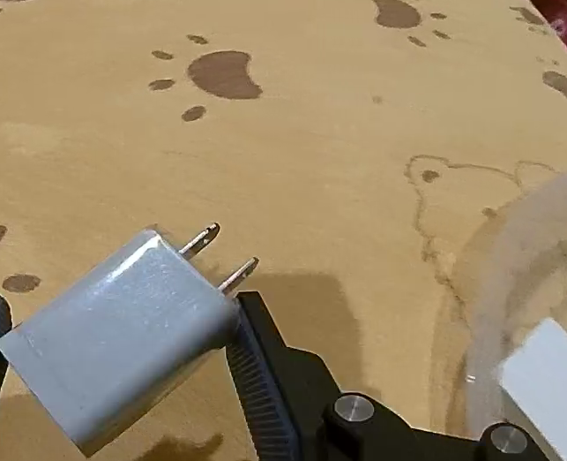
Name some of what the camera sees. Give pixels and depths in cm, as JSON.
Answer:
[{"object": "white phone charger", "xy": [119, 341], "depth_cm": 10.1}]

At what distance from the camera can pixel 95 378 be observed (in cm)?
9.6

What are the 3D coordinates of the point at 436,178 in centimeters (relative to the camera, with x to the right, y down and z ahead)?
(7.4, -2.2, 25.2)

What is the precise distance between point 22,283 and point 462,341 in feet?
0.550

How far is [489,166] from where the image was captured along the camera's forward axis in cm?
26.4

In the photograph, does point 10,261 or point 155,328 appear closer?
point 155,328

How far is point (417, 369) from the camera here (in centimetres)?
19.1

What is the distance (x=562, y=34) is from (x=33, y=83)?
139.3 cm

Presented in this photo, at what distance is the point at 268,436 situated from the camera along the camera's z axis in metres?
0.088

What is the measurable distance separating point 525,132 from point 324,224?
0.481 feet

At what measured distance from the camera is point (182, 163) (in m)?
0.231

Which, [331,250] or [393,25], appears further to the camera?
[393,25]

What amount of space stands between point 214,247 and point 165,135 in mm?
65

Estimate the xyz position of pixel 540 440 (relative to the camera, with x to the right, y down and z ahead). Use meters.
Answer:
(0.083, 0.064, 0.147)

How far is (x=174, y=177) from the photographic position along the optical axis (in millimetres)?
226

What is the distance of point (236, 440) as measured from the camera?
165 mm

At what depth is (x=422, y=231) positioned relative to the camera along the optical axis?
0.231 meters

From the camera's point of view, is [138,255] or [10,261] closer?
[138,255]
